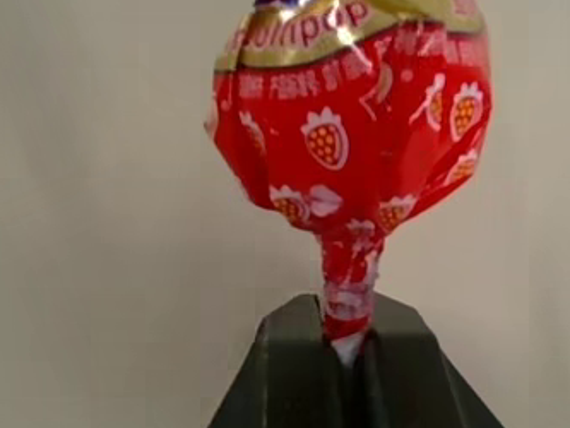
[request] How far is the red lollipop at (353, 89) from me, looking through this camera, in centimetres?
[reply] About 6.7 cm.
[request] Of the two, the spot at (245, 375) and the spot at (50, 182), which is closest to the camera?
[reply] The spot at (245, 375).
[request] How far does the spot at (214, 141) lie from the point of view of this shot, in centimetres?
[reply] About 7.5 cm.
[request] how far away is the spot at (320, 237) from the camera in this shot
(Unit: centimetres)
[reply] About 7.3 cm.
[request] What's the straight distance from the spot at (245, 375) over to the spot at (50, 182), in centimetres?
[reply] About 5.1 cm.
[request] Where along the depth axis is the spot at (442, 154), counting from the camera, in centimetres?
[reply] About 7.0 cm.
